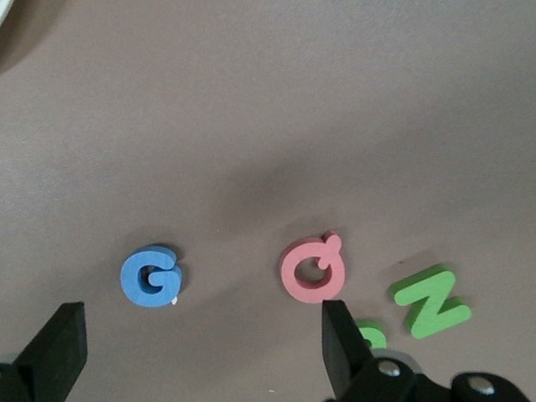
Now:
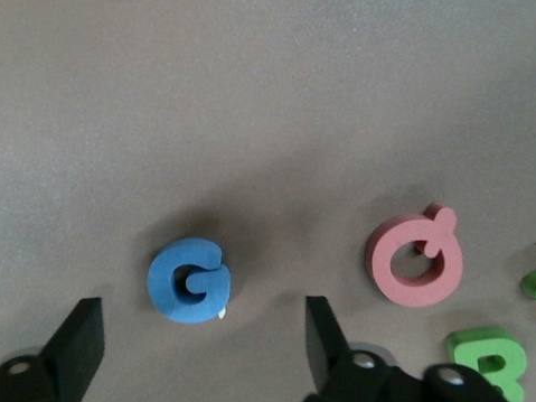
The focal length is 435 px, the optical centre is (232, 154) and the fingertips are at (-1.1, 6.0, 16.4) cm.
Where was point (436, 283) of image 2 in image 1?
[326, 288]
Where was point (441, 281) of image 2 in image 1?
[329, 286]
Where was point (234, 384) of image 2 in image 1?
[181, 353]
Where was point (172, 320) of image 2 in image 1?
[137, 304]
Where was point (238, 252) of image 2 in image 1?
[188, 257]
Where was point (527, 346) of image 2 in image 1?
[390, 334]
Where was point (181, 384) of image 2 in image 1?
[142, 351]
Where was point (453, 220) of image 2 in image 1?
[339, 243]
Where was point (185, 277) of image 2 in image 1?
[148, 274]
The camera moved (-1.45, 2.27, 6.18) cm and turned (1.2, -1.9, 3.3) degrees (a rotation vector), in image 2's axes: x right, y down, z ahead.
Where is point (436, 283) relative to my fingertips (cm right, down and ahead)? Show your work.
Match in image 1: (326, 288)
Lens distortion: small
Corrected for the turn = (326, 288) rotated by (-1.2, 1.9, -3.3) degrees = (350, 293)
Parallax in x = 350 − 436 = -86 px
Pixels from centre = 350 − 232 = 118 px
Depth = (focal length × move right − pixels from centre × move ahead) / parallax = (435 × (-1.45) − 118 × 6.18) / (-86) = (-630.75 − 729.24) / (-86) = -1359.99 / (-86) = 15.8 cm
Right of the camera = (x − centre x) × depth / focal length = (436 − 232) × 15.8 / 435 = 7.4 cm
Down from the camera = (y − centre y) × depth / focal length = (283 − 154) × 15.8 / 435 = 4.7 cm
From the fingertips = (right, down, depth) − fingertips = (7.4, 4.7, 15.8) − (-1.1, 6.0, 16.4) = (8.5, -1.3, -0.6) cm
Between the fingers? no
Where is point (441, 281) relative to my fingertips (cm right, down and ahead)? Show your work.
Match in image 1: (329, 286)
Lens distortion: small
Corrected for the turn = (329, 286) rotated by (-1.2, 1.9, -3.3) degrees = (353, 291)
Parallax in x = 353 − 441 = -88 px
Pixels from centre = 353 − 232 = 121 px
Depth = (focal length × move right − pixels from centre × move ahead) / parallax = (435 × (-1.45) − 121 × 6.18) / (-88) = (-630.75 − 747.78) / (-88) = -1378.53 / (-88) = 15.7 cm
Right of the camera = (x − centre x) × depth / focal length = (441 − 232) × 15.7 / 435 = 7.5 cm
Down from the camera = (y − centre y) × depth / focal length = (281 − 154) × 15.7 / 435 = 4.6 cm
From the fingertips = (right, down, depth) − fingertips = (7.5, 4.6, 15.7) − (-1.1, 6.0, 16.4) = (8.6, -1.4, -0.7) cm
Between the fingers? no
